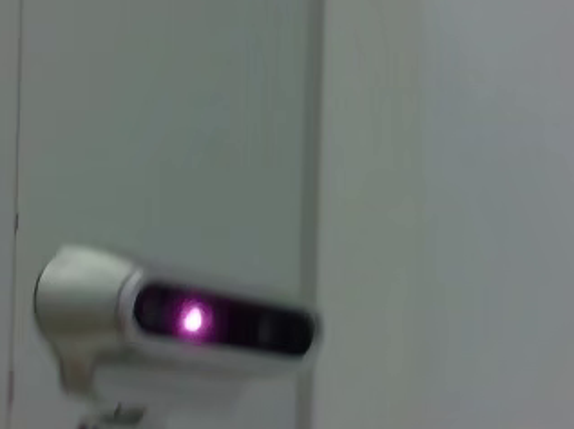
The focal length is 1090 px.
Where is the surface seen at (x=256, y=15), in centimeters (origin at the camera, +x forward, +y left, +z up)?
(129.6, 3.6, 23.3)

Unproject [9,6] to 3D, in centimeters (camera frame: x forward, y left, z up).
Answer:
(127.2, 32.1, 24.1)

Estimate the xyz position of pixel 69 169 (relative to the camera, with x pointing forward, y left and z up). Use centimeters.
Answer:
(128.3, 25.6, 5.3)

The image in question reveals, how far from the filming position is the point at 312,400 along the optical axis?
4.207 ft

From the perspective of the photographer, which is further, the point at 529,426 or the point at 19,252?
the point at 19,252

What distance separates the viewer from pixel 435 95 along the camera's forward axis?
920 mm

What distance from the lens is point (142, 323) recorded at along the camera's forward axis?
1.015 feet

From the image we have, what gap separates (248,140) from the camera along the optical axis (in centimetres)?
129.9

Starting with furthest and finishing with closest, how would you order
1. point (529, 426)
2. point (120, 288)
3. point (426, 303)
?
point (426, 303)
point (529, 426)
point (120, 288)

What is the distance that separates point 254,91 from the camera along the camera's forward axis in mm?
1298

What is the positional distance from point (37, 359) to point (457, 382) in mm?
597

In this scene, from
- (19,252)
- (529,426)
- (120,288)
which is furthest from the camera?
(19,252)

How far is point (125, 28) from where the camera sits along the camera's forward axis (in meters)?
1.28

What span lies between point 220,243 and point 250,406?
0.20m

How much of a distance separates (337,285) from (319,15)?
323 mm

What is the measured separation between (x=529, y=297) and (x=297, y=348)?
46.3 centimetres

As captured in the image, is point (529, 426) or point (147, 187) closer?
point (529, 426)

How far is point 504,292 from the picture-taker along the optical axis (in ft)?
2.64

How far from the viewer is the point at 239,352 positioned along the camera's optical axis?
0.33 meters

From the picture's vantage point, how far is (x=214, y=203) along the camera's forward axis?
1.30m

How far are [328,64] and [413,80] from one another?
0.911 ft

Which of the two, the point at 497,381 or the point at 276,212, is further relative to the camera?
the point at 276,212

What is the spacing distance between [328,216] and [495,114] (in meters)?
0.43
